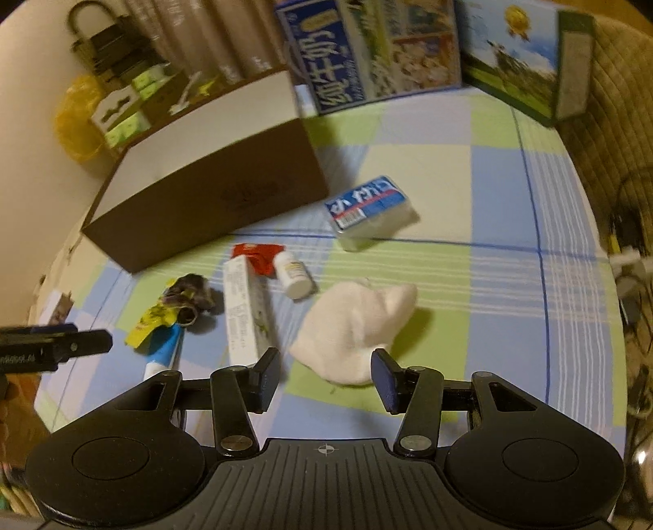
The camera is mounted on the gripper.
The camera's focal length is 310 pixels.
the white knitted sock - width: 6.9 cm
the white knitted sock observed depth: 22.4 cm
